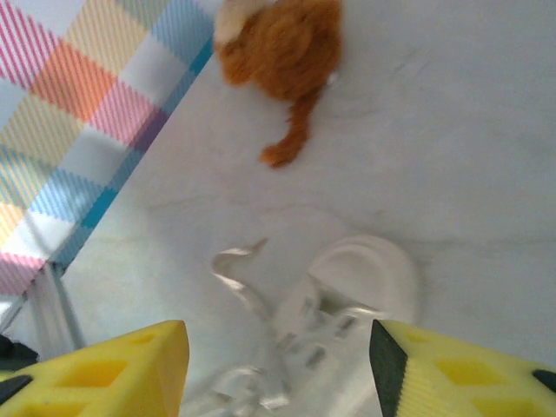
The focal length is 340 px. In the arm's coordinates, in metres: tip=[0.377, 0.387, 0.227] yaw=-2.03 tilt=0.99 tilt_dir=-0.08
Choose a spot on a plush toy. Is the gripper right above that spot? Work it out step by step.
Plush toy: at (281, 45)
Spot straight below the gripper: (416, 355)
Error right in the picture ≈ -0.059 m
Error up in the picture ≈ 0.269 m
Picture right, in the arm's axes = (cos(yaw), sin(yaw)) = (cos(-2.03), sin(-2.03)) = (-0.443, -0.896)
Picture up, in the arm's axes = (-sin(yaw), cos(yaw)) = (0.896, -0.443)
Move = error right · picture right + error up · picture up = -0.059 · (-0.443, -0.896) + 0.269 · (0.896, -0.443) = (0.267, -0.066) m
Target = tip + move = (0.377, 0.387) + (0.267, -0.066) = (0.644, 0.321) m
Length of the move = √(0.267² + (-0.066)²) = 0.275 m
Lined up (within 0.02 m)? 0.275 ≥ 0.02, so no
